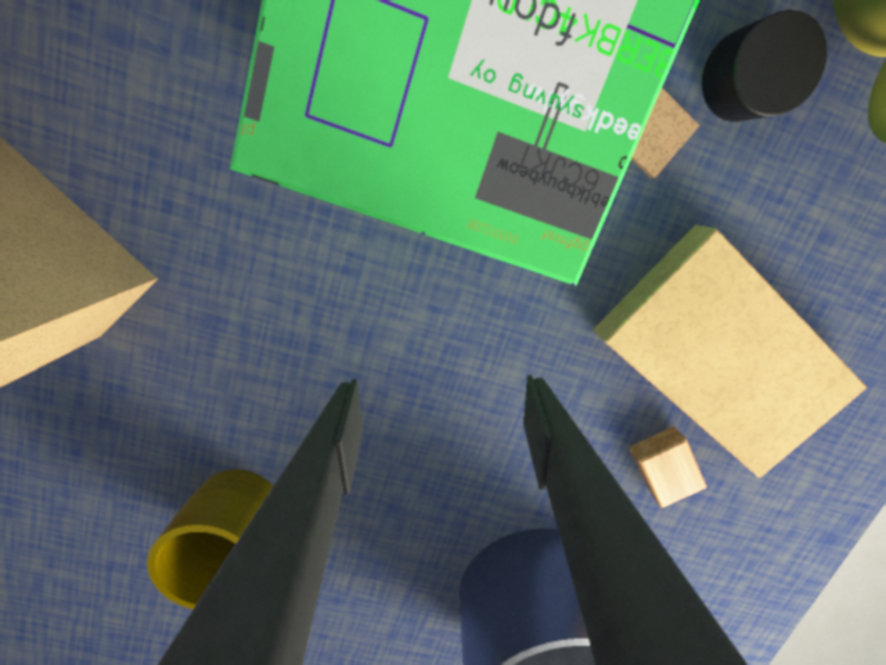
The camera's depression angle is 71°.
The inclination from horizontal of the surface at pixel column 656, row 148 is 0°.
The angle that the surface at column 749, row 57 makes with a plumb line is 90°.
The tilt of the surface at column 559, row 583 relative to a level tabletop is 89°.
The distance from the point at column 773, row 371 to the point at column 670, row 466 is 6.6 centimeters.
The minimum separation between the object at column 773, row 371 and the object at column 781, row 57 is 4.4 centimeters.
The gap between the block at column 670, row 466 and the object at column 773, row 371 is 0.9 centimeters.
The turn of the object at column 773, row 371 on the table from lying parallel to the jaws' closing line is 41°.
